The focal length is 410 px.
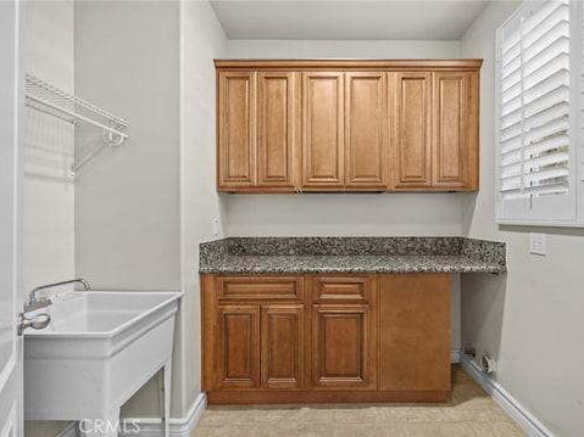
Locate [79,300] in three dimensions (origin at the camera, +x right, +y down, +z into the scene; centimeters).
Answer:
(-106, 41, 214)

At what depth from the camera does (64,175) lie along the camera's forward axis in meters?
2.18

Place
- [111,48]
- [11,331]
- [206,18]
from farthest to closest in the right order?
[206,18] > [111,48] > [11,331]

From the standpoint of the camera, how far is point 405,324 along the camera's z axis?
2527mm

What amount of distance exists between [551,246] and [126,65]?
2.38 meters

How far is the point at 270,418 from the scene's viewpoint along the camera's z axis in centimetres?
249

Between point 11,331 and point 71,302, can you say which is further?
point 71,302

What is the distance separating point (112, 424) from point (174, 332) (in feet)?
2.27

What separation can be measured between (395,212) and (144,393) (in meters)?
2.16

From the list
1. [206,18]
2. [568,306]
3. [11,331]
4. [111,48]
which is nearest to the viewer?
[11,331]

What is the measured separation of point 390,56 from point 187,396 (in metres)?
2.83

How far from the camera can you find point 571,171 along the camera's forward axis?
1.77 metres

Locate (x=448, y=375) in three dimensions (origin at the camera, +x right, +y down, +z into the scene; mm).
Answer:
(977, 983, 2506)

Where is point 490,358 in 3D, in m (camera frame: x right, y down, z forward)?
(1.32, 0.93, 2.64)

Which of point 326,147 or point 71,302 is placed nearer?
point 71,302

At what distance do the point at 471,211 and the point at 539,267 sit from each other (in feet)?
3.24

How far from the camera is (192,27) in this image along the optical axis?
241 centimetres

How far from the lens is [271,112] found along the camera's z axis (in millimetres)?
2962

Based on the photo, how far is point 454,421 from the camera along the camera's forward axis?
7.75ft

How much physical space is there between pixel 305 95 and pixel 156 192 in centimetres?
132

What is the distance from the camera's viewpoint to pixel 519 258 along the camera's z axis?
226cm

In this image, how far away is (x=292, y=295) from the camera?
8.53 feet

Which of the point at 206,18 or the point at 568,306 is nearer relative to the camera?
the point at 568,306
